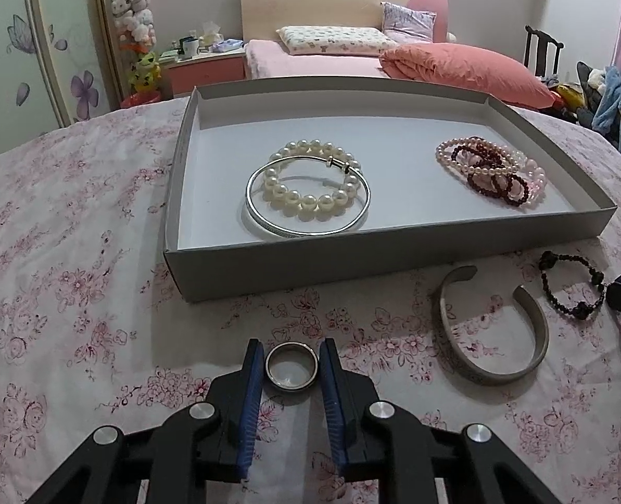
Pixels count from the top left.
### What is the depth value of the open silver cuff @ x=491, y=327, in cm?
14.0cm

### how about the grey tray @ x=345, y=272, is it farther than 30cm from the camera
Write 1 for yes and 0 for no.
0

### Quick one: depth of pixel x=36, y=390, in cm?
10.0cm

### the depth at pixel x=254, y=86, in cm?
26.4cm

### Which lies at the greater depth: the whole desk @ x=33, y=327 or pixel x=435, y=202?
Pixel x=435, y=202

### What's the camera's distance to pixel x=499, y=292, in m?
0.155m

